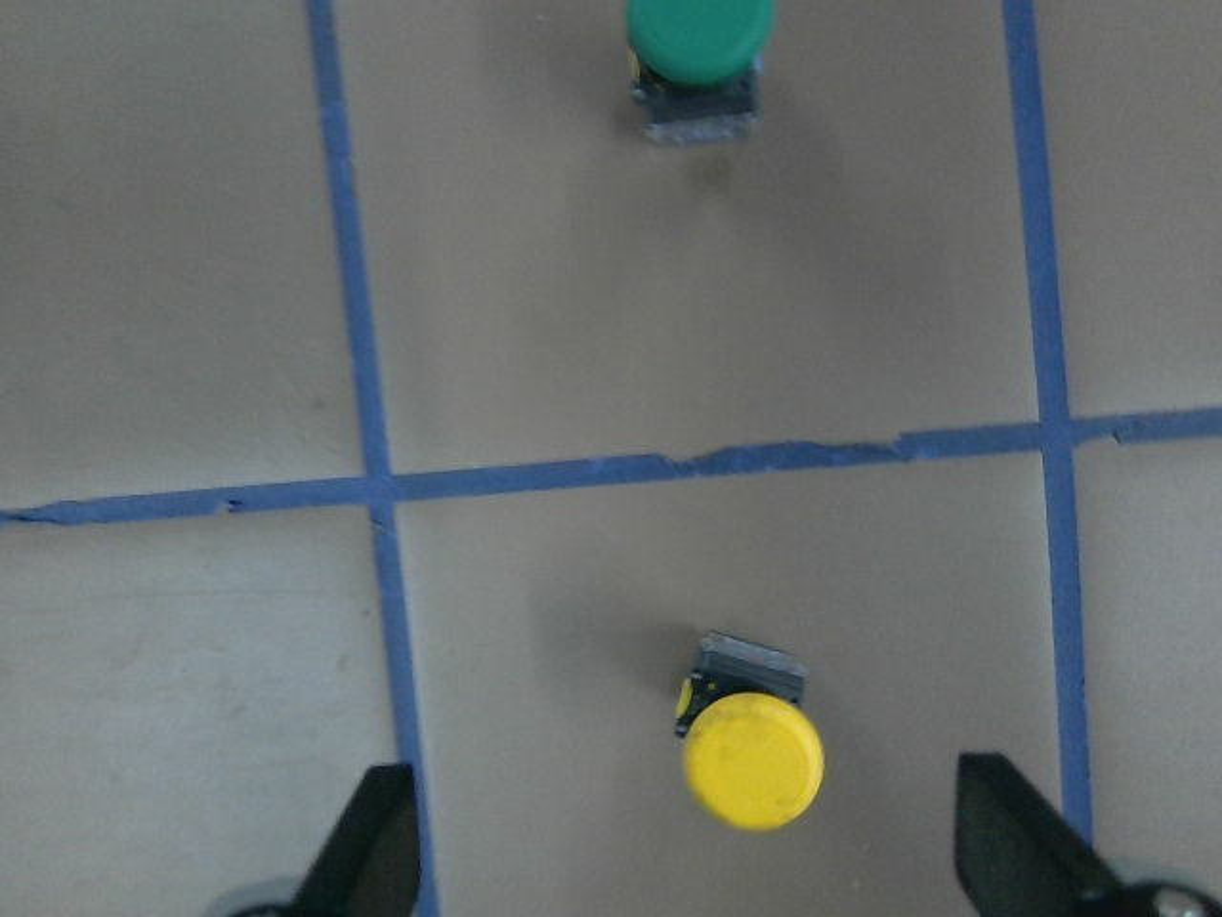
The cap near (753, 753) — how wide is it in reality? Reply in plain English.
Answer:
To grasp the cap near (753, 753), the gripper must open about 0.038 meters.
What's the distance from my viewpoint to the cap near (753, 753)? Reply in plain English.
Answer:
The picture puts the cap near (753, 753) at a depth of 0.248 meters.
